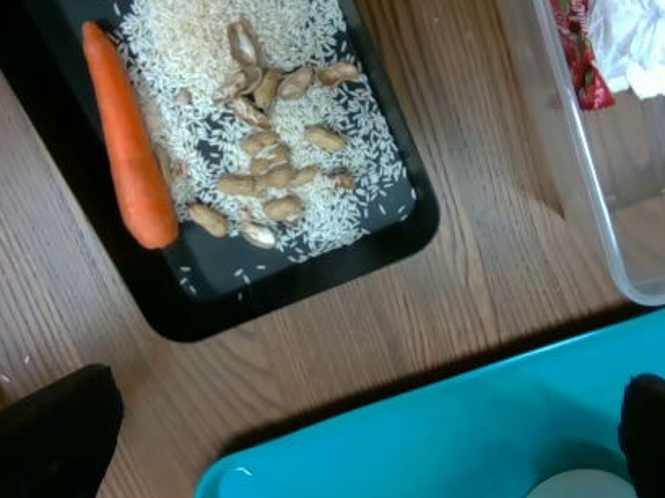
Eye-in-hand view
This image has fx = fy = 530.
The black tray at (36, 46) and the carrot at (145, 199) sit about 108 mm from each other.
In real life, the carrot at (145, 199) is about 133 mm long.
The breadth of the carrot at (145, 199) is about 22 mm.
